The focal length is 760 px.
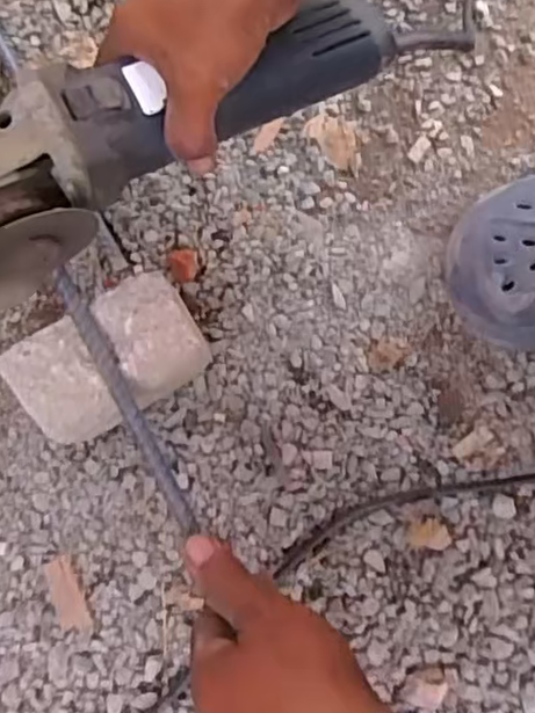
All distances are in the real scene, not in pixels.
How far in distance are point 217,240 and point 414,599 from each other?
26.3cm

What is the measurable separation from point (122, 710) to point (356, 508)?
0.186m

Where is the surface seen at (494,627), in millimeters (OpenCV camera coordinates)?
(138, 161, 510)

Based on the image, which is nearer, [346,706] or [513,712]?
[346,706]

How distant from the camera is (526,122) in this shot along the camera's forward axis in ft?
1.790

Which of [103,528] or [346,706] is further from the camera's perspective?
[103,528]

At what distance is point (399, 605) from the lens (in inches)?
20.19

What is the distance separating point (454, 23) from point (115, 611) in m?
0.474

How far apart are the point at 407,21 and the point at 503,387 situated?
10.86 inches

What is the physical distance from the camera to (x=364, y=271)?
0.532 meters

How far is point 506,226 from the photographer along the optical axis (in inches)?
19.06

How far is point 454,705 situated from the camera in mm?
502

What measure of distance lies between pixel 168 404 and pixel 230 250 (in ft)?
0.367

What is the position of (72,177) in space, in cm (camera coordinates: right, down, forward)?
(-9.7, -9.0, 36.5)

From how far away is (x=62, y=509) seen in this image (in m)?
0.506

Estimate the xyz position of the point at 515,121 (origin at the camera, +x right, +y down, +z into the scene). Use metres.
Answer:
(0.180, -0.173, 0.546)

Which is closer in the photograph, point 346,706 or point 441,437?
point 346,706

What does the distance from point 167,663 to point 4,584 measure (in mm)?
113

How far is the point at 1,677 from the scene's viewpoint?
19.40 inches

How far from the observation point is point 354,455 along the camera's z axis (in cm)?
52.2

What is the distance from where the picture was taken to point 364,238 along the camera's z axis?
0.534 m
